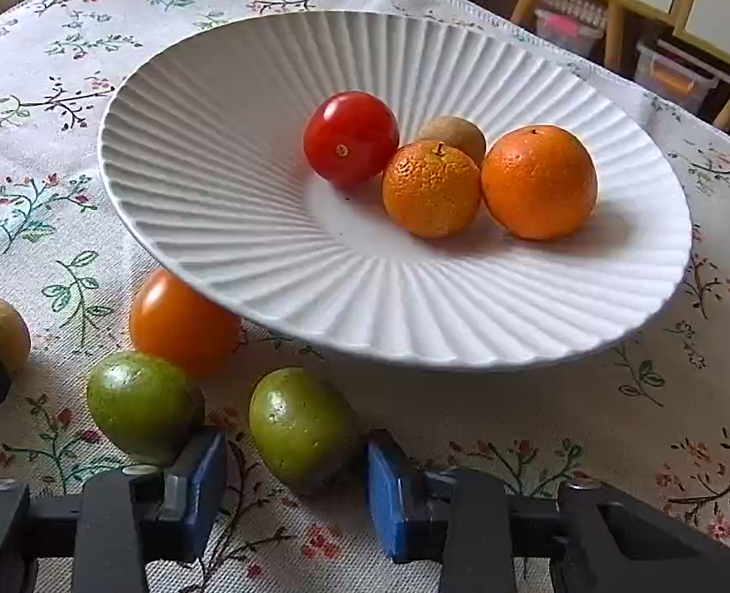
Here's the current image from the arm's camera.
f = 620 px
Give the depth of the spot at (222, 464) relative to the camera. about 4.9 inches
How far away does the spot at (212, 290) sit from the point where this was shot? about 5.5 inches
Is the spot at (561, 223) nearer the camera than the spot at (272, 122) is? yes
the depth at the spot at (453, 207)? about 8.1 inches
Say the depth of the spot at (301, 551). about 5.7 inches
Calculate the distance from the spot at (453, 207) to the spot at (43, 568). about 6.5 inches
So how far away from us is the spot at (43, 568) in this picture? about 4.7 inches
